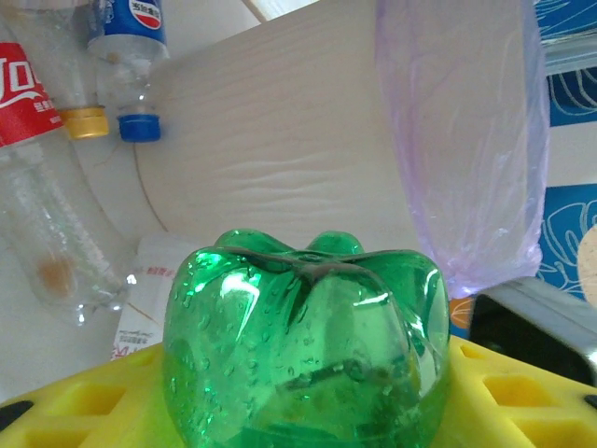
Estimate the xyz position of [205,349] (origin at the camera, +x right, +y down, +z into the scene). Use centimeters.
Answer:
(-1.6, 2.2, 6.3)

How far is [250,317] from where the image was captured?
6.2 cm

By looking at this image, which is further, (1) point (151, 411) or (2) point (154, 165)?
(2) point (154, 165)

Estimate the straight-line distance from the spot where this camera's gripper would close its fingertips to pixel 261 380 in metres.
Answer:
0.034

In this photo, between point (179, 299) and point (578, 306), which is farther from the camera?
point (578, 306)

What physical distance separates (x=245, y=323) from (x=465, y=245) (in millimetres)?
199

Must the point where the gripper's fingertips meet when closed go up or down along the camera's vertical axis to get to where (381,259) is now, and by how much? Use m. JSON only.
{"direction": "up", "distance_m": 0.027}

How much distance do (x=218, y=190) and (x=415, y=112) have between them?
158 millimetres

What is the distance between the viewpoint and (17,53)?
0.190 meters

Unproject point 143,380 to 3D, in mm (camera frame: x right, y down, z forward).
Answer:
(-30, 30, 71)

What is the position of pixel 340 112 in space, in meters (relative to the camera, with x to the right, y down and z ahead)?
(0.026, -0.069, 0.229)

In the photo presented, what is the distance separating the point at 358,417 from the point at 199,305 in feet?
0.109

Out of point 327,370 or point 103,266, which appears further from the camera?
point 103,266

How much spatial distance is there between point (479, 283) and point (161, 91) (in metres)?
0.284

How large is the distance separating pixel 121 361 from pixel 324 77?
8.15 inches

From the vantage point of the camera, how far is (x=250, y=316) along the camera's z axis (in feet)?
0.204

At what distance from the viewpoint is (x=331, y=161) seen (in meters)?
0.236

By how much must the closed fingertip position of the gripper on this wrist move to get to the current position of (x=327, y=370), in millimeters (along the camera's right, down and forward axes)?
(3, -11, -33)

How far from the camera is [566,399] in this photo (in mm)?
62

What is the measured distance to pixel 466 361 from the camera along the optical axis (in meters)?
0.076

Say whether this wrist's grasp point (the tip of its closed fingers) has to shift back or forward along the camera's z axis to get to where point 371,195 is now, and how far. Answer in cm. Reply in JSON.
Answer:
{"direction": "forward", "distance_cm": 13.8}

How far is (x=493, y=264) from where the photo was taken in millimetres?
233

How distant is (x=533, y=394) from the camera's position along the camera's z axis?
6.9 cm

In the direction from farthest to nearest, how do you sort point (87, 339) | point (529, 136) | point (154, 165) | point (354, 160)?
1. point (154, 165)
2. point (87, 339)
3. point (354, 160)
4. point (529, 136)

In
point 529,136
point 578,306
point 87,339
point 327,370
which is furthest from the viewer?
point 87,339

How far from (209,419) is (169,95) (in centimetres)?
29.0

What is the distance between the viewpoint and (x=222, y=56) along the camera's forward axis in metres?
0.284
